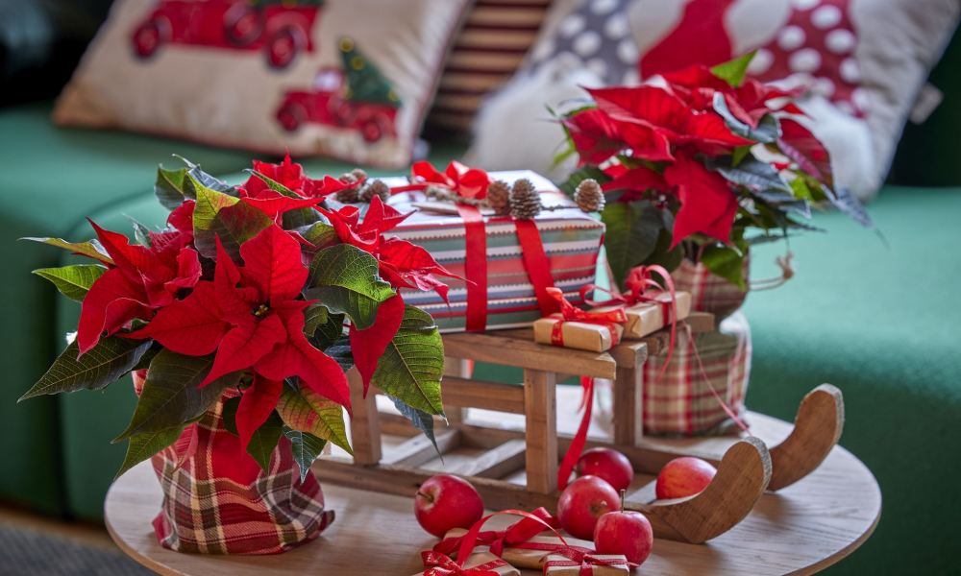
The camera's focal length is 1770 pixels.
[INFO] camera-to-wooden sled runner at 540,442 distance (feet): 6
[INFO] camera-to-red ribbon bow at 503,536 distance (feet): 6
[INFO] camera-to-flower pot at 232,493 distance (feet): 6
